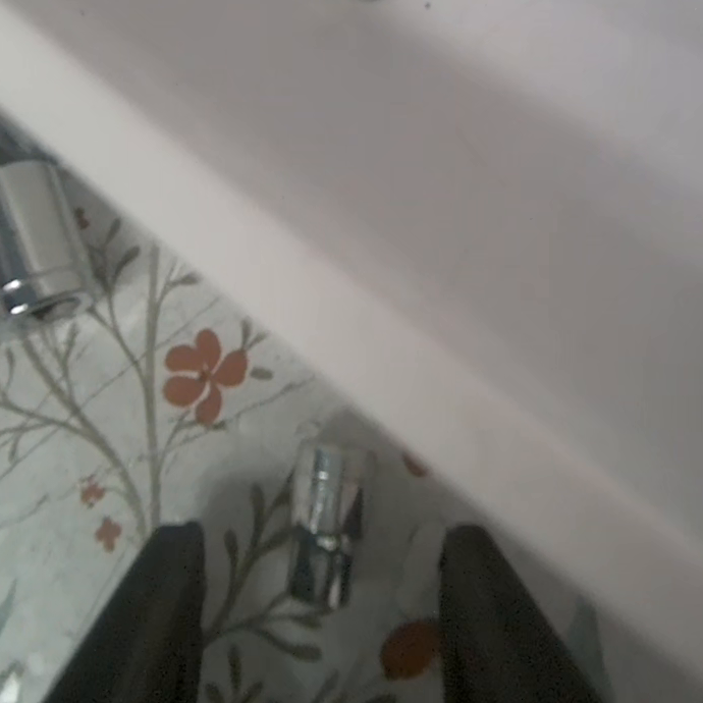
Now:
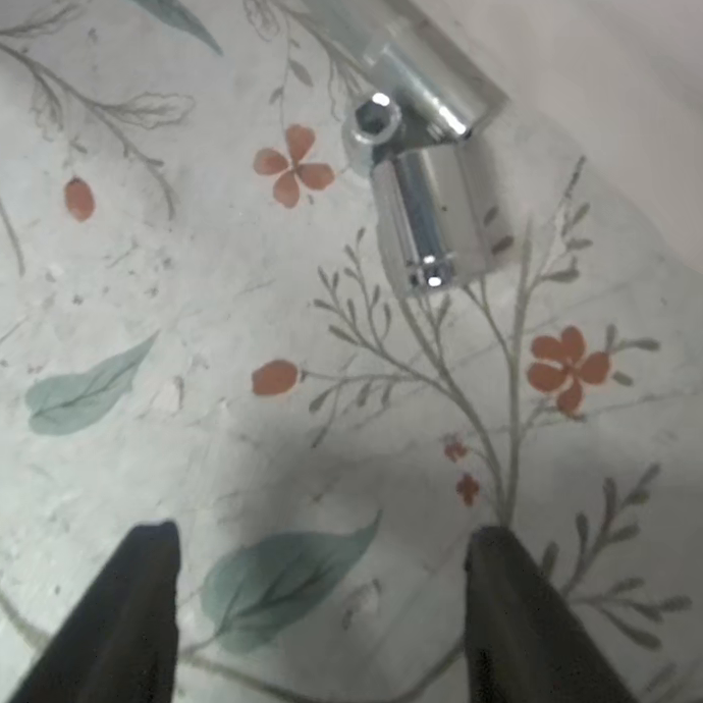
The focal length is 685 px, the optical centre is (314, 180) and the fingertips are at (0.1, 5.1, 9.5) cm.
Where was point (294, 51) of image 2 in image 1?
out of view
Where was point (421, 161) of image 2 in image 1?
out of view
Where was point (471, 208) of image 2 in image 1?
[63, 223]
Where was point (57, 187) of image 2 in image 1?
out of view
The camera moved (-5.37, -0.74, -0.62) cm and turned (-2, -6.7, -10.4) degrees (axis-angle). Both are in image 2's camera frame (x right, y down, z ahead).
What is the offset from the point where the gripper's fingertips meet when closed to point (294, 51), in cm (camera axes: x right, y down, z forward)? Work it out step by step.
In image 1: out of view, so can't triangulate
Estimated depth ≈ 13.9 cm
Right of the camera ≈ -0.4 cm
Down from the camera ≈ -2.4 cm
From the fingertips = (right, down, depth) − fingertips = (-0.4, -2.4, 13.9) − (0.1, 5.1, 9.5) = (-0.5, -7.5, 4.4) cm
Would the fingertips close on that exact spot? no
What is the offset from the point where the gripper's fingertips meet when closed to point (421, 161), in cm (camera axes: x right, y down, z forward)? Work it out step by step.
In image 1: out of view, so can't triangulate
Estimated depth ≈ 11.5 cm
Right of the camera = (x − centre x) × depth ÷ focal length = (421 − 314) × 11.5 ÷ 685 = 1.8 cm
Down from the camera = (y − centre y) × depth ÷ focal length = (161 − 180) × 11.5 ÷ 685 = -0.3 cm
From the fingertips = (right, down, depth) − fingertips = (1.8, -0.3, 11.5) − (0.1, 5.1, 9.5) = (1.7, -5.4, 2.0) cm
Would the fingertips close on that exact spot? no
